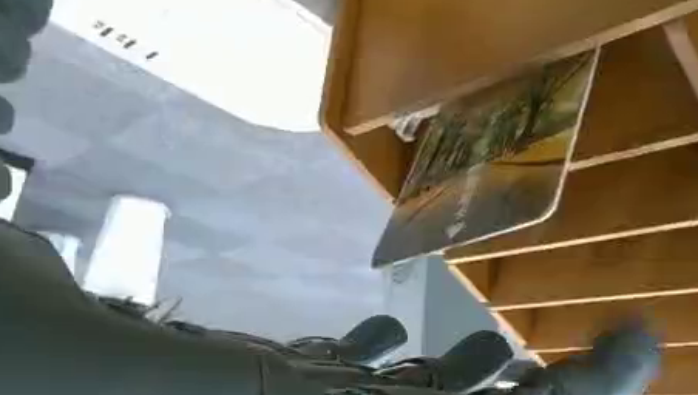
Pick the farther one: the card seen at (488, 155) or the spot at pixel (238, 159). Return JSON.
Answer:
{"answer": "spot at pixel (238, 159)"}
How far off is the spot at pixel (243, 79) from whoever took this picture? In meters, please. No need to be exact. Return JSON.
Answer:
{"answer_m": 0.25}
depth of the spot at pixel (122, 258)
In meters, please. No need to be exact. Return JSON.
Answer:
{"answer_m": 3.03}
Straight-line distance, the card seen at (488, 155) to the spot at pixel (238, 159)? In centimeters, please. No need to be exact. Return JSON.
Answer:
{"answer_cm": 238}
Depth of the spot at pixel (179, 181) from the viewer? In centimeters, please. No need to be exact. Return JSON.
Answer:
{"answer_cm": 278}
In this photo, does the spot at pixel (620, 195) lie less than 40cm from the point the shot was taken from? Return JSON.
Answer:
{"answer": true}
